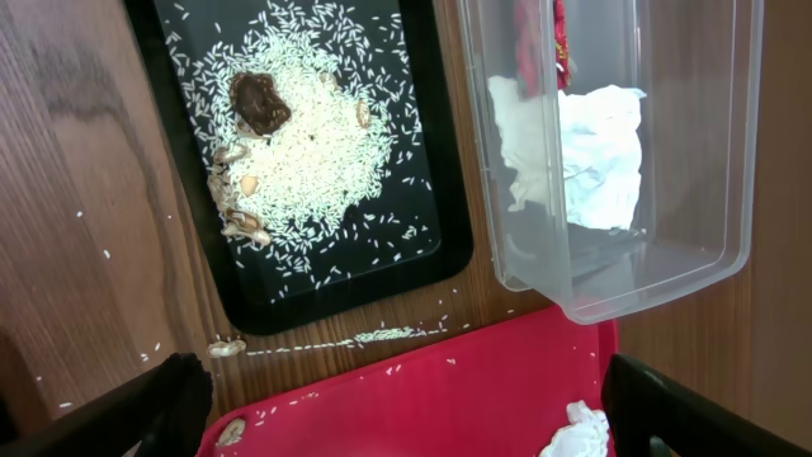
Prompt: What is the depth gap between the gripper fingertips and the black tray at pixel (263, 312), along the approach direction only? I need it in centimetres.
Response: 19

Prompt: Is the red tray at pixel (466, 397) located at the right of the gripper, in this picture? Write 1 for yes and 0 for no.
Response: 1

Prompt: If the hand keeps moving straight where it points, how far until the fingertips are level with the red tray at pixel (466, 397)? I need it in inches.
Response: 8

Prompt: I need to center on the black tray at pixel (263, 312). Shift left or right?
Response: left

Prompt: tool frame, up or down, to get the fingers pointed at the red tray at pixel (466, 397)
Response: down

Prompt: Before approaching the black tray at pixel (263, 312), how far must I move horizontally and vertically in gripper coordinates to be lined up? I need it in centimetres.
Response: left 11, then down 13

